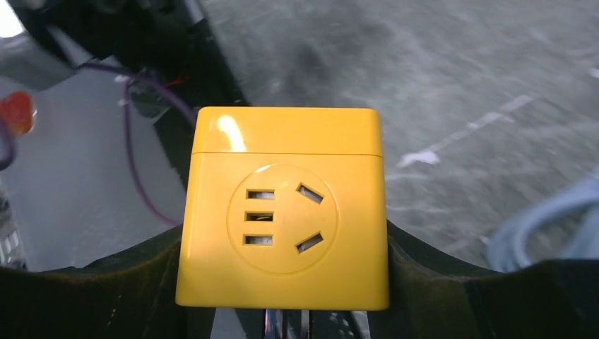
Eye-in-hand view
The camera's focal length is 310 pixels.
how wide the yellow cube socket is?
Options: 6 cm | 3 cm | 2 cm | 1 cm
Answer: 6 cm
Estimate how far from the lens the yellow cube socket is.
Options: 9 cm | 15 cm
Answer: 9 cm
